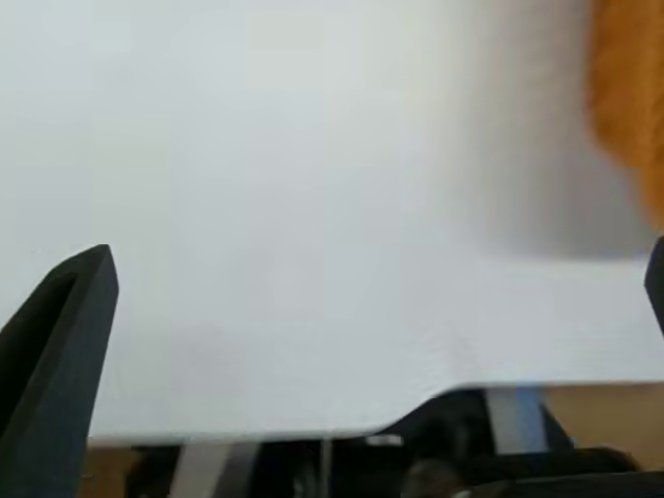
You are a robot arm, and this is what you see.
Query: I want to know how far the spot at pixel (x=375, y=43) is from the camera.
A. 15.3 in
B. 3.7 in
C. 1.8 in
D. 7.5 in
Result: A
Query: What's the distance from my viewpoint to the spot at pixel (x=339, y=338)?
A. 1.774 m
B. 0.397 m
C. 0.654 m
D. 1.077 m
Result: B
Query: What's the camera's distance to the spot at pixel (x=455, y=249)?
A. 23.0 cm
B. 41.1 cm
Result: B
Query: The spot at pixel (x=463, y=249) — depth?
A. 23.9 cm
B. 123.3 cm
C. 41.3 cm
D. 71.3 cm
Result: C
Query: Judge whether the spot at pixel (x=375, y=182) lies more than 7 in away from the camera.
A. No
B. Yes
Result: B
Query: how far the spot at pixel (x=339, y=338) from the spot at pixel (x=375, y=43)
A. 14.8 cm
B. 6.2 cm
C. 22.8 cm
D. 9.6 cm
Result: A
